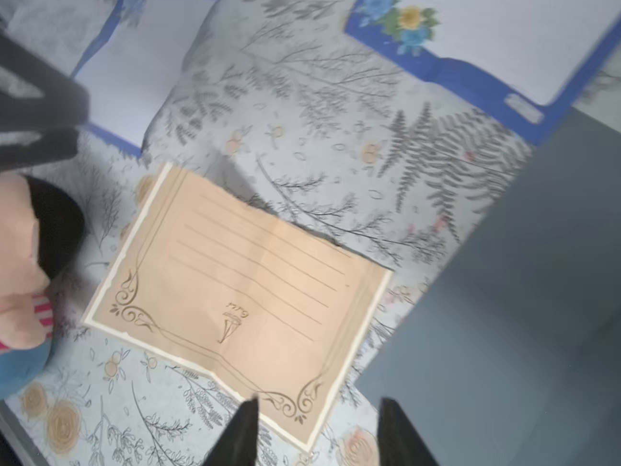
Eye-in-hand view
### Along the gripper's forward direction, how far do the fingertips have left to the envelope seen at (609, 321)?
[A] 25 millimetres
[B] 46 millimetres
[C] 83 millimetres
[C]

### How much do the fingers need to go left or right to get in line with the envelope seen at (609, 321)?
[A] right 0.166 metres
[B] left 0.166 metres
[A]

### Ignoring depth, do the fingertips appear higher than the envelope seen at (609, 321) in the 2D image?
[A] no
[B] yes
[A]

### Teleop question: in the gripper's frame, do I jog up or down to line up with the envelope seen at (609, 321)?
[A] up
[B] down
[B]

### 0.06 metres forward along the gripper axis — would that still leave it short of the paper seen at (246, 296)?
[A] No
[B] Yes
[B]

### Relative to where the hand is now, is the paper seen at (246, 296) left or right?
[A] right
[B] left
[B]

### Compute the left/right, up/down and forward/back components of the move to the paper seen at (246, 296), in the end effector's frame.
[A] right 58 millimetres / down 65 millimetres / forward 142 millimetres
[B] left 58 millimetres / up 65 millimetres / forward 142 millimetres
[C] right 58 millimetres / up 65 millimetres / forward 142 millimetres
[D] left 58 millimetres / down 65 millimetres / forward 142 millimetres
[D]

